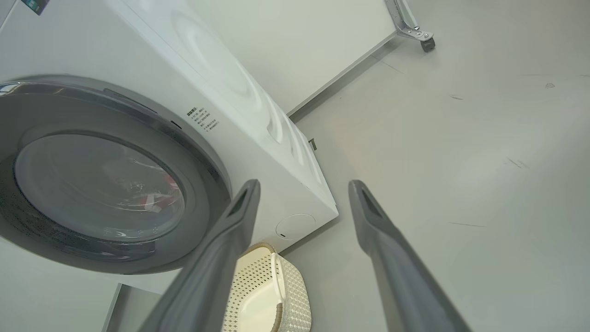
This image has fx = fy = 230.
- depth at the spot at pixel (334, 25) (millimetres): 835
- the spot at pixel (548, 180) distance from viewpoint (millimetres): 373
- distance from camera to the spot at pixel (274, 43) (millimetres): 856
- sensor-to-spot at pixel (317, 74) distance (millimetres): 948
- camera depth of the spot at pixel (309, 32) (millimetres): 847
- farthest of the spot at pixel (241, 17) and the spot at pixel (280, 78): spot at pixel (280, 78)
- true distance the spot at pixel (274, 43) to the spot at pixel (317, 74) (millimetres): 207
